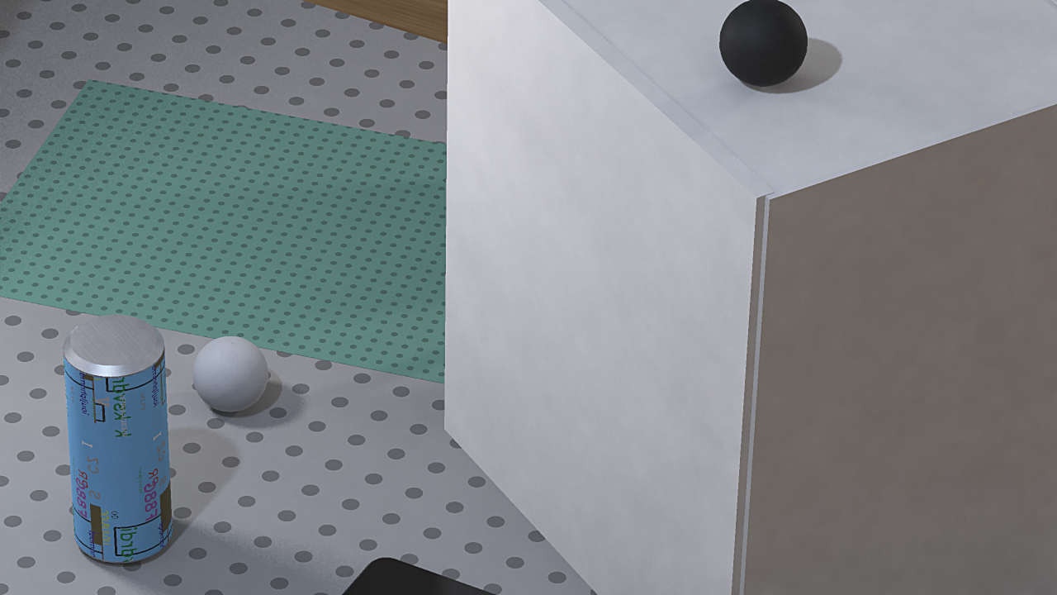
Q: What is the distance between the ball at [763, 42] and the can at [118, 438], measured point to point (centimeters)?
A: 43
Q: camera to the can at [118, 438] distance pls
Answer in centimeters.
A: 211
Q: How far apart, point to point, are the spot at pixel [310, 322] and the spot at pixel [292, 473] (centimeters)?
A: 14
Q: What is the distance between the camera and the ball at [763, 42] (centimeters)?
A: 192
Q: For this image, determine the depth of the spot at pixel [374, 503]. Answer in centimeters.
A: 221
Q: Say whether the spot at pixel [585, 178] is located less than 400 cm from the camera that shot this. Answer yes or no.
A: yes
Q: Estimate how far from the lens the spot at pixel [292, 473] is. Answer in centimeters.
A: 223
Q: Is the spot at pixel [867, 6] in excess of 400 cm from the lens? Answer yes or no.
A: no
